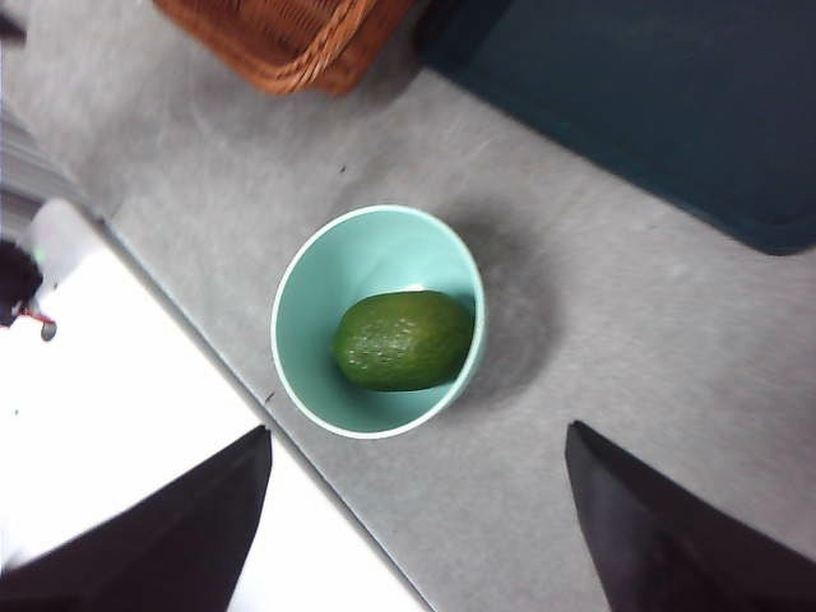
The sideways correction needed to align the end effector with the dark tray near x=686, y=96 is 13.9 centimeters right.
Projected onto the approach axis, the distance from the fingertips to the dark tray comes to 21.5 centimeters.
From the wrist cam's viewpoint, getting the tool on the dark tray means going up.
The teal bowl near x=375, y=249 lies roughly 21.4 centimeters from the fingertips.
